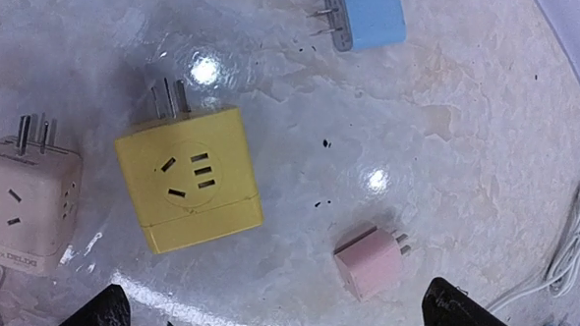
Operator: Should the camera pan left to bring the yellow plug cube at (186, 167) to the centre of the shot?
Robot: yes
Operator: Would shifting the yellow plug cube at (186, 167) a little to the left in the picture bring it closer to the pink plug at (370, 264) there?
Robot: no
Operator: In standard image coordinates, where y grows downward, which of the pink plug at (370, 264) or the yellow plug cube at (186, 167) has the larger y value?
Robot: the pink plug
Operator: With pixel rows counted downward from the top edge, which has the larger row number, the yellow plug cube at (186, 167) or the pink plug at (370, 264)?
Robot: the pink plug
